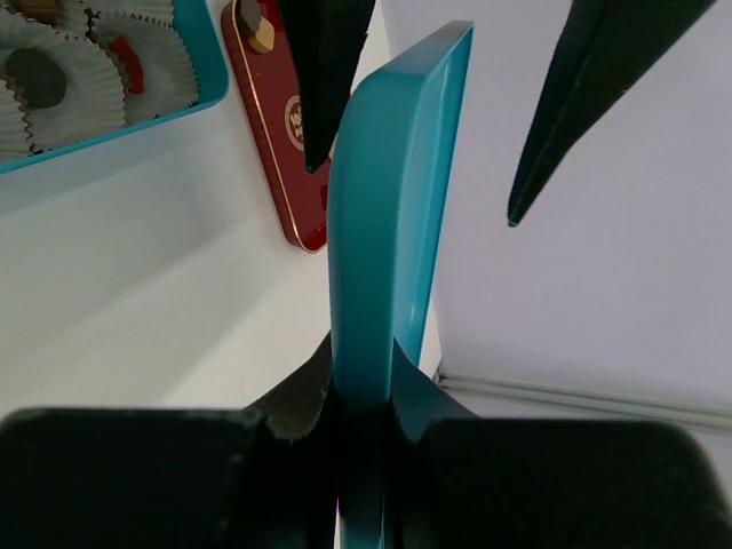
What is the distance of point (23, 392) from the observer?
0.808 feet

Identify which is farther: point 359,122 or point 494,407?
point 494,407

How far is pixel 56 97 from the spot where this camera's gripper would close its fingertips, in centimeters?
22.2

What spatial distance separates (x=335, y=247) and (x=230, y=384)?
13.63 inches

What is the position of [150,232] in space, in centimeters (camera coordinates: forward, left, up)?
(31.3, 15.3, 2.9)

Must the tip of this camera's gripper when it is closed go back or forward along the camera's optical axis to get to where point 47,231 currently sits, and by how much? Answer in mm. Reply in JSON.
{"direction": "forward", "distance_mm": 105}

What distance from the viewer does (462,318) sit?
0.856 metres

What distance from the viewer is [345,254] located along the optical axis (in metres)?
0.073

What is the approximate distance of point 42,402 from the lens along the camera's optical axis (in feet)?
0.837

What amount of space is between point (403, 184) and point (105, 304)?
280mm

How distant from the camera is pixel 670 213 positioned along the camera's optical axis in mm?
613

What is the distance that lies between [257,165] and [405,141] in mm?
365

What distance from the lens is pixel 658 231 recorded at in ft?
2.073

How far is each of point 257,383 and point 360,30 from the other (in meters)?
0.352

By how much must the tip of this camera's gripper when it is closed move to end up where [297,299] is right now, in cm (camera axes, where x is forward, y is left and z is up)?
(31.7, 7.0, -0.8)

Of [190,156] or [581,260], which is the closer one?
[190,156]

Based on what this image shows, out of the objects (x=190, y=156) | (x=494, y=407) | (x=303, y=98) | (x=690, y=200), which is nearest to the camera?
(x=303, y=98)

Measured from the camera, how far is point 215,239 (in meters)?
0.366

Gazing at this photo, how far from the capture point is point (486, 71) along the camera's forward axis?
62.3cm

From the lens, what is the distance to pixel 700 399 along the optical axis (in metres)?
0.729

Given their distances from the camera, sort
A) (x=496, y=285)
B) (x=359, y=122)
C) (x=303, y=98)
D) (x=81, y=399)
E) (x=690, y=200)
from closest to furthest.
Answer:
(x=359, y=122) < (x=303, y=98) < (x=81, y=399) < (x=690, y=200) < (x=496, y=285)

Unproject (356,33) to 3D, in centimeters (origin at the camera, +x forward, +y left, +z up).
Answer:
(12.3, 0.3, 6.6)

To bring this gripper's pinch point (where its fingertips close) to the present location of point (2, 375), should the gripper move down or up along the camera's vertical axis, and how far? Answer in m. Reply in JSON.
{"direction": "down", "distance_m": 0.037}

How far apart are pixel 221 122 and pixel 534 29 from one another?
43.9 cm

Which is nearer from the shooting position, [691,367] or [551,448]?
[551,448]

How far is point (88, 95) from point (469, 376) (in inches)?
32.41

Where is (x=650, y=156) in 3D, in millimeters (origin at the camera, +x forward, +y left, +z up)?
(590, -376, 157)
